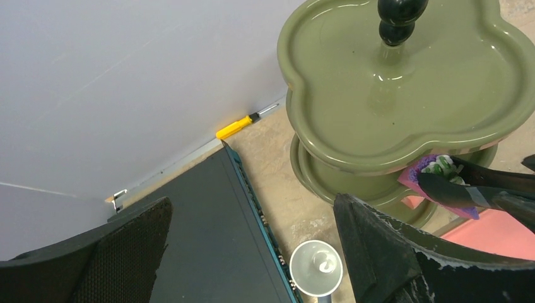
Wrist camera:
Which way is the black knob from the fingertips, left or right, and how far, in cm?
8.8 to the right
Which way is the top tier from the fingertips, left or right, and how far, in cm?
10.4 to the right
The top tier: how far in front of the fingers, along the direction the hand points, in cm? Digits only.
9.5
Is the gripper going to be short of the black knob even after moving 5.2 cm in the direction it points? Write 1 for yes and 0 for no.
1
